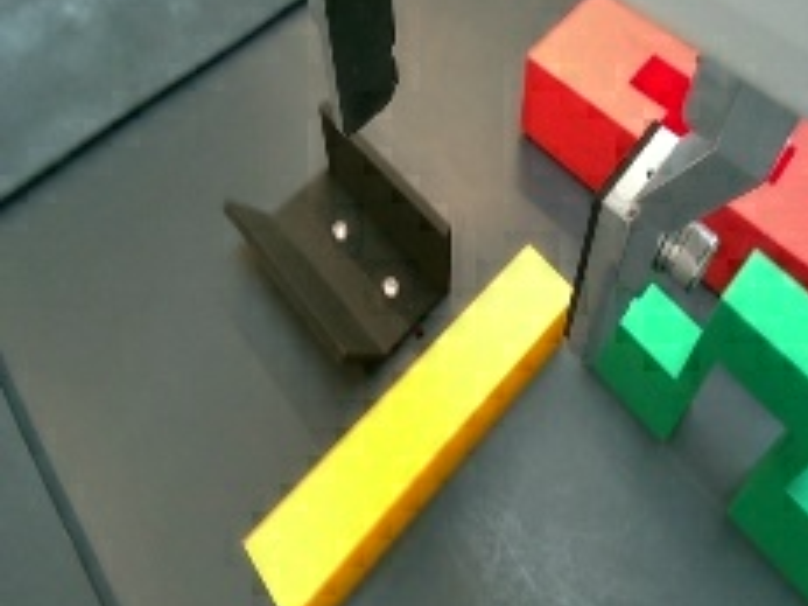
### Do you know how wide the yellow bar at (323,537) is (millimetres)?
About 51 millimetres.

